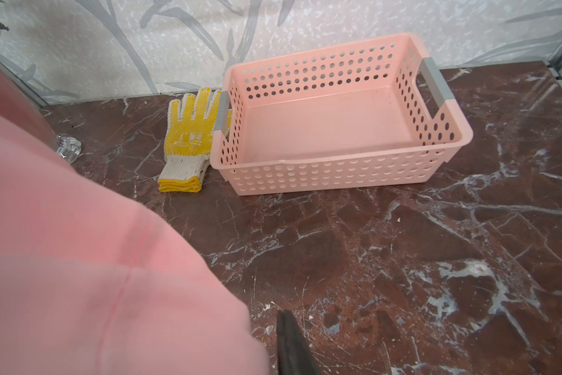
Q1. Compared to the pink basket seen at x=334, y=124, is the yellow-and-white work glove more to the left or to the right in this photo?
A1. left

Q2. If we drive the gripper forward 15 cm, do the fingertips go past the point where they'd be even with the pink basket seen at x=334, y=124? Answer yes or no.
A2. no

